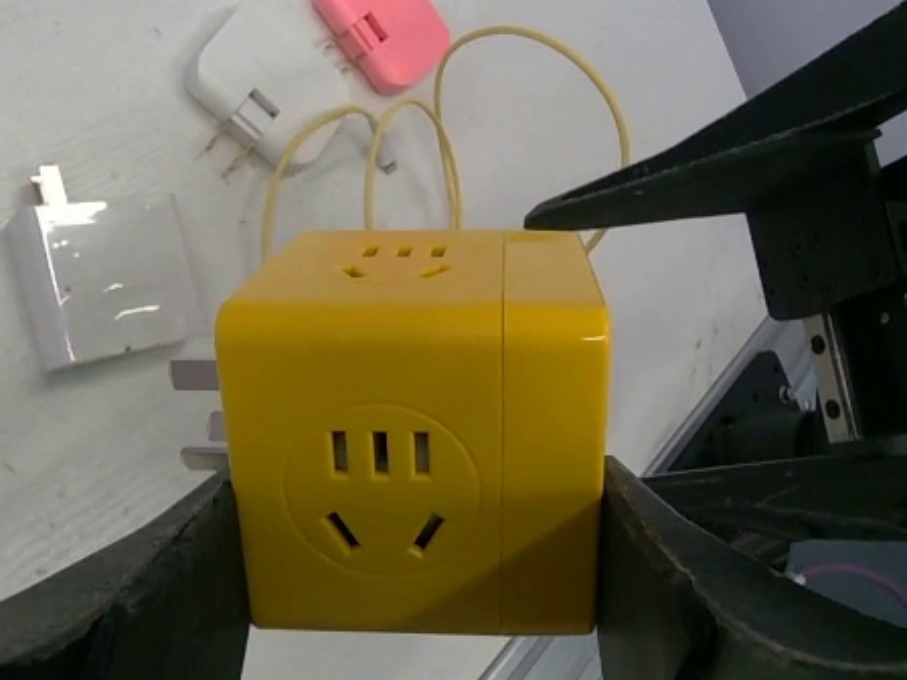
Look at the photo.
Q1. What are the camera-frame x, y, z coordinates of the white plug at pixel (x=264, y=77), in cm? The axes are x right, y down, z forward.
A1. (-9.1, -11.1, 34.2)

